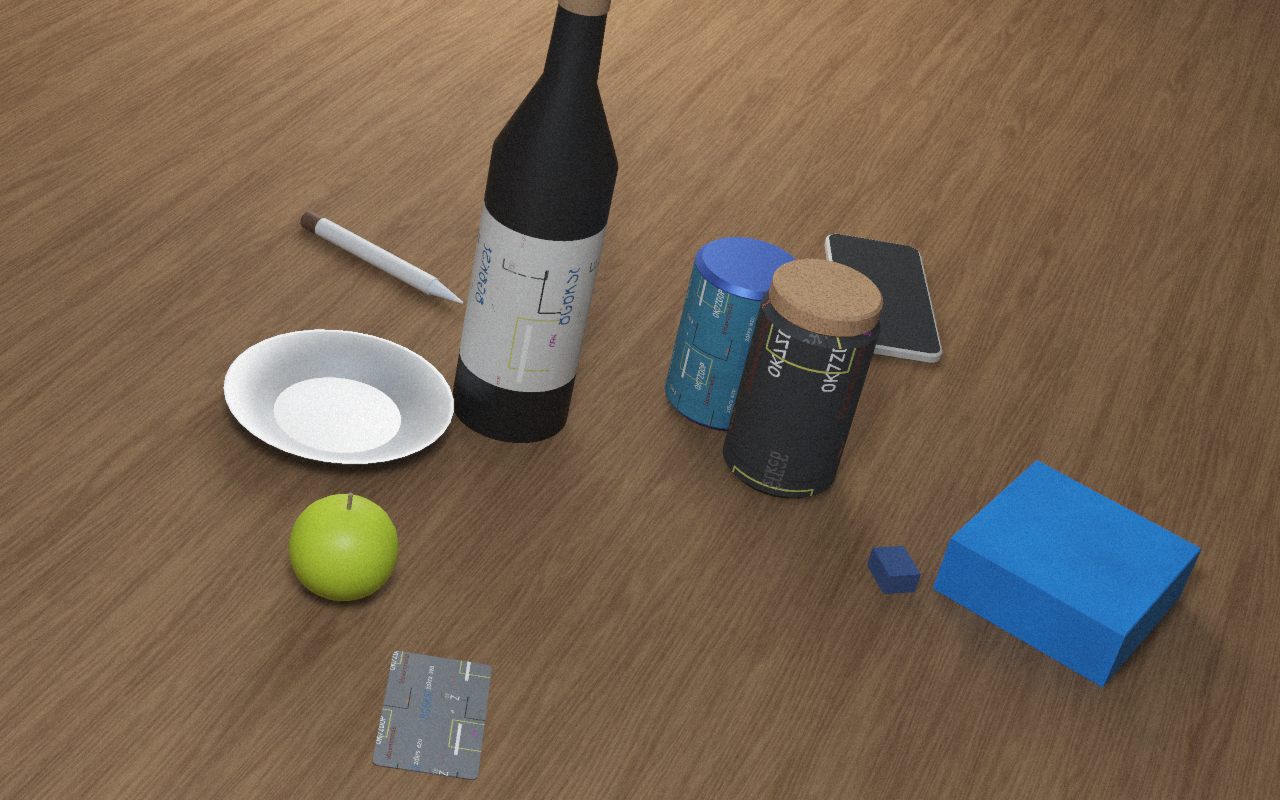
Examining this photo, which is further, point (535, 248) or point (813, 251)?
point (813, 251)

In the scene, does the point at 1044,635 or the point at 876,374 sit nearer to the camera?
the point at 1044,635

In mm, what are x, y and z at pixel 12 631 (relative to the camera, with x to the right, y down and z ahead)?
(-327, 121, 1015)

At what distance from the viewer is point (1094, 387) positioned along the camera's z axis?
4.663 feet

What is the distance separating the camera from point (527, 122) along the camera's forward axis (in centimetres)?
112.8

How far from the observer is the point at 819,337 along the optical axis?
1167 mm

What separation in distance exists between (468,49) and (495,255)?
0.570 m

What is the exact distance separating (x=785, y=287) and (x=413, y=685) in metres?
0.333

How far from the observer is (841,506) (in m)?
1.243

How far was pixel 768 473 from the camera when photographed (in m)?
1.222

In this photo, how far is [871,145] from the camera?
5.521 feet

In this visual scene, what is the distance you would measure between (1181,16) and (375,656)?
4.512 feet

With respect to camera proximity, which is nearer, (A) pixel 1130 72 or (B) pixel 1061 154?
(B) pixel 1061 154

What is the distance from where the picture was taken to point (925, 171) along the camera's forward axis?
1661mm

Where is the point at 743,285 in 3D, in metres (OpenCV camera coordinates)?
(0.065, -0.072, 1.228)

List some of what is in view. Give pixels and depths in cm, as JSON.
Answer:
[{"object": "box", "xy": [1066, 571], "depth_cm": 116.0}, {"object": "phone", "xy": [899, 292], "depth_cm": 146.5}]

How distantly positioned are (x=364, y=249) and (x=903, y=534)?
43.0 centimetres

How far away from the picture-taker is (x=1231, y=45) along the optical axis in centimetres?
204.1
